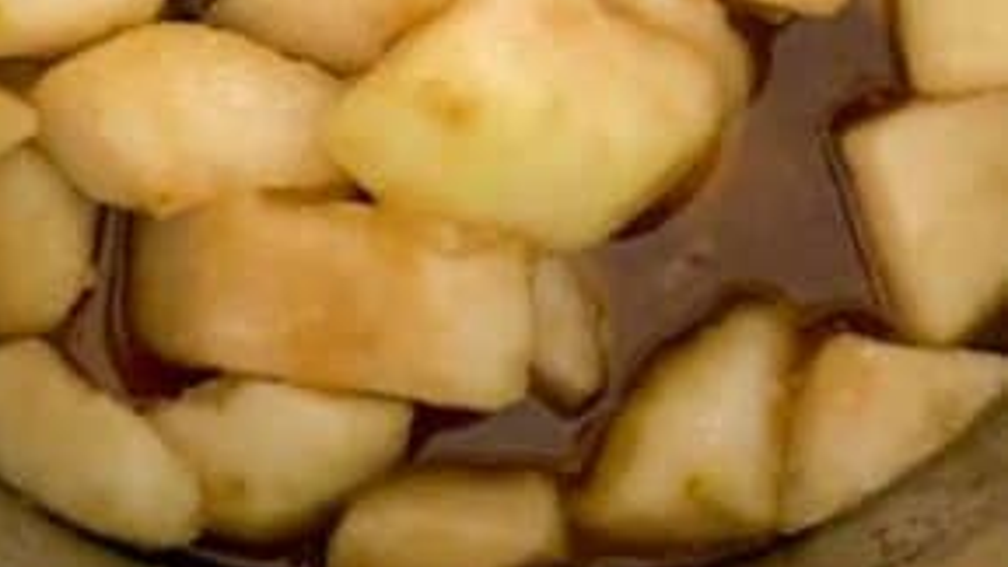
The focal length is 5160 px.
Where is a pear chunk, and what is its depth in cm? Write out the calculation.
Location: (530, 110)
Edges: (323, 124), (722, 106)
Size in the image = sqrt((722 - 323)^2 + (124 - 106)^2) = 399 px
Real size: about 4.0 cm
Distance from the camera = focal length * real size / size in the image = 5160 * 4.0 / 399 = 51.7 cm
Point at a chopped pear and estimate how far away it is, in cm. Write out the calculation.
Location: (337, 299)
Edges: (134, 271), (530, 327)
Size in the image = sqrt((530 - 134)^2 + (327 - 271)^2) = 400 px
Real size: about 4.0 cm
Distance from the camera = focal length * real size / size in the image = 5160 * 4.0 / 400 = 51.6 cm
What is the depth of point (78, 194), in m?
0.53
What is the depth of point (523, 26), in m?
0.52
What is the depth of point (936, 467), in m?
0.53
